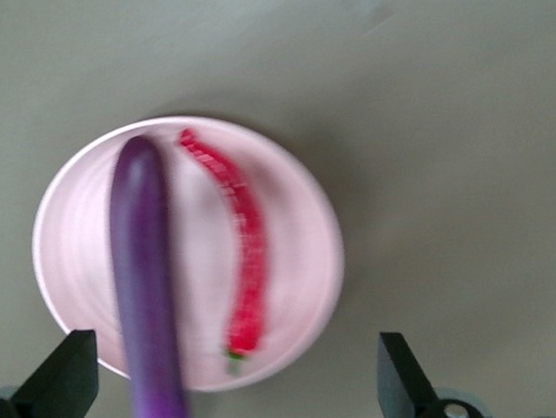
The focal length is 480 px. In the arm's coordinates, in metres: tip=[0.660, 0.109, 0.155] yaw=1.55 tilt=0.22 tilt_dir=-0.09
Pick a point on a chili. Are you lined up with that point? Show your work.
Chili: at (252, 256)
Going straight down, the gripper lands at: (256, 188)
Gap right in the picture ≈ -0.003 m
Gap up in the picture ≈ -0.045 m
Picture right, in the arm's axes = (cos(yaw), sin(yaw)) = (cos(1.55), sin(1.55)) = (0.021, 1.000)
Picture up, in the arm's axes = (-sin(yaw), cos(yaw)) = (-1.000, 0.021)
Move = gap right * picture right + gap up * picture up = -0.003 * (0.021, 1.000) + (-0.045) * (-1.000, 0.021) = (0.045, -0.004) m
Goal = tip + move = (0.660, 0.109) + (0.045, -0.004) = (0.705, 0.105) m
Distance to move = sqrt(0.045^2 + (-0.004)^2) = 0.045 m
Lined up (within 0.02 m)? 0.045 >= 0.02, so no
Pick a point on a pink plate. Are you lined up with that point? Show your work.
Pink plate: at (303, 231)
Going straight down, the gripper lands at: (256, 188)
Gap right in the picture ≈ 0.031 m
Gap up in the picture ≈ -0.029 m
Picture right, in the arm's axes = (cos(yaw), sin(yaw)) = (cos(1.55), sin(1.55)) = (0.021, 1.000)
Picture up, in the arm's axes = (-sin(yaw), cos(yaw)) = (-1.000, 0.021)
Move = gap right * picture right + gap up * picture up = 0.031 * (0.021, 1.000) + (-0.029) * (-1.000, 0.021) = (0.030, 0.030) m
Goal = tip + move = (0.660, 0.109) + (0.030, 0.030) = (0.690, 0.139) m
Distance to move = sqrt(0.030^2 + 0.030^2) = 0.042 m
Lined up (within 0.02 m)? 0.042 >= 0.02, so no
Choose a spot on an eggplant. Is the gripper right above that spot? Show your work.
Eggplant: at (142, 280)
Going straight down, the gripper lands at: (256, 188)
Gap right in the picture ≈ -0.067 m
Gap up in the picture ≈ -0.042 m
Picture right, in the arm's axes = (cos(yaw), sin(yaw)) = (cos(1.55), sin(1.55)) = (0.021, 1.000)
Picture up, in the arm's axes = (-sin(yaw), cos(yaw)) = (-1.000, 0.021)
Move = gap right * picture right + gap up * picture up = -0.067 * (0.021, 1.000) + (-0.042) * (-1.000, 0.021) = (0.041, -0.068) m
Goal = tip + move = (0.660, 0.109) + (0.041, -0.068) = (0.701, 0.041) m
Distance to move = sqrt(0.041^2 + (-0.068)^2) = 0.079 m
Lined up (within 0.02 m)? 0.079 >= 0.02, so no
